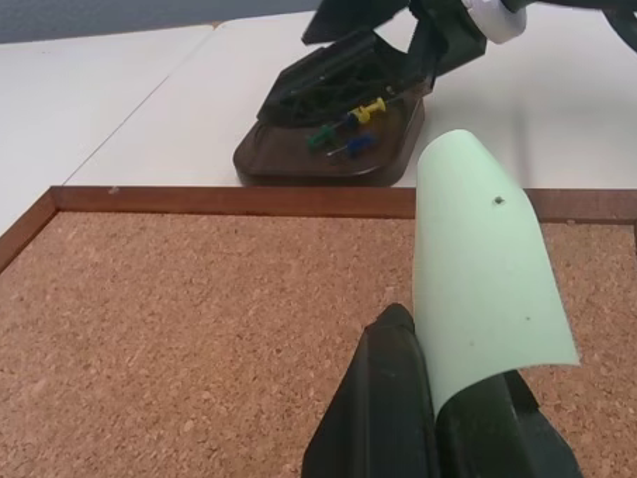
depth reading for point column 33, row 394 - 19.5cm
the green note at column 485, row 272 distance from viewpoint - 7.6cm
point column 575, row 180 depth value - 22.5cm
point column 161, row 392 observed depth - 18.2cm
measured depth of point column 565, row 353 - 6.7cm
